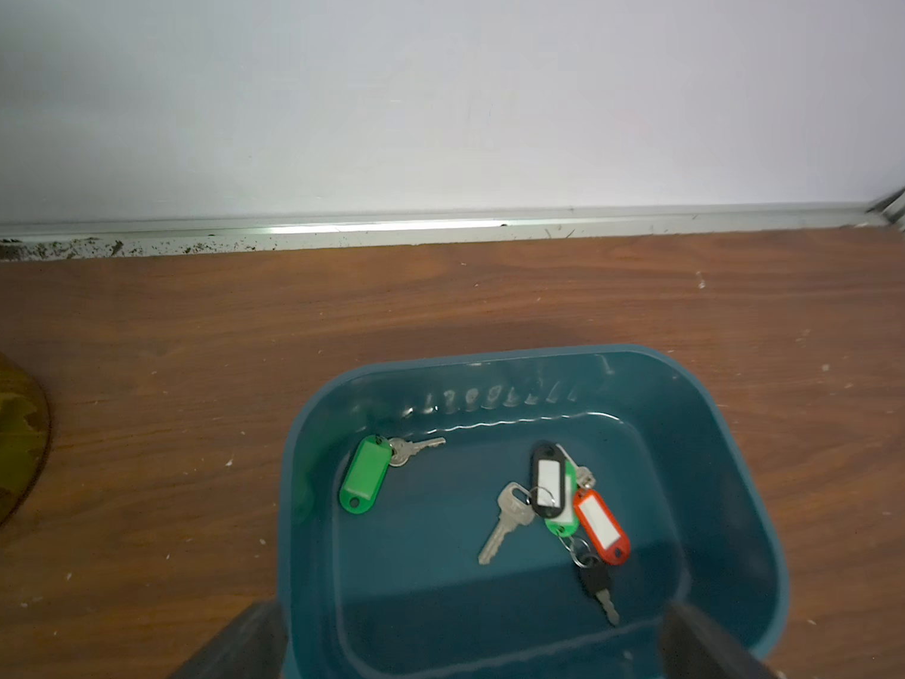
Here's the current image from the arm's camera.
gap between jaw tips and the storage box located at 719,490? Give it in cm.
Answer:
Around 21.7 cm
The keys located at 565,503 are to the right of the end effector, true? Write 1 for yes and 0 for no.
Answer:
1
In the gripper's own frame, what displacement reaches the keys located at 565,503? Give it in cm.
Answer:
Right: 6.6 cm, down: 9.5 cm, forward: 13.6 cm
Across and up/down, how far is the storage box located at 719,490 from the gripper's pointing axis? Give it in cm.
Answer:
Right: 15.7 cm, down: 7.8 cm
